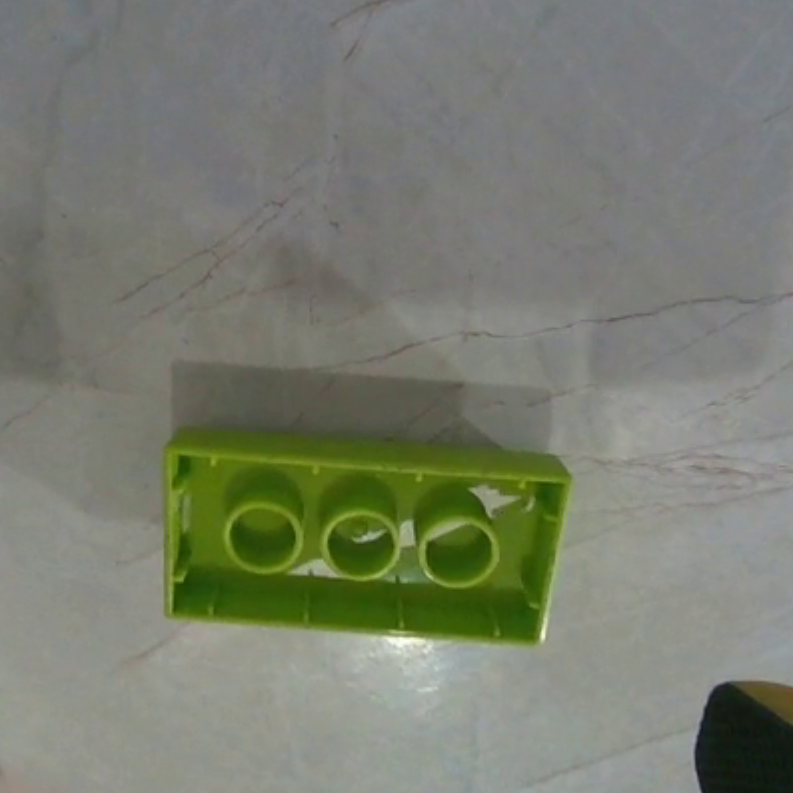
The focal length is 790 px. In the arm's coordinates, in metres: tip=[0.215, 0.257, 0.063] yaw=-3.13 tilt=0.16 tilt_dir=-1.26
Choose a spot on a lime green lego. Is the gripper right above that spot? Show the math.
Lime green lego: at (368, 536)
Spot straight below the gripper: (352, 572)
Offset right in the picture ≈ 0.003 m
Offset up in the picture ≈ 0.004 m
Picture right, in the arm's axes = (cos(yaw), sin(yaw)) = (cos(-3.13), sin(-3.13)) = (-1.000, -0.012)
Picture up, in the arm's axes = (-sin(yaw), cos(yaw)) = (0.012, -1.000)
Move = offset right · picture right + offset up · picture up = 0.003 · (-1.000, -0.012) + 0.004 · (0.012, -1.000) = (-0.003, -0.004) m
Target = tip + move = (0.215, 0.257) + (-0.003, -0.004) = (0.212, 0.253) m
Length of the move = √((-0.003)² + (-0.004)²) = 0.005 m
Lined up (within 0.02 m)? 0.005 < 0.02, so yes
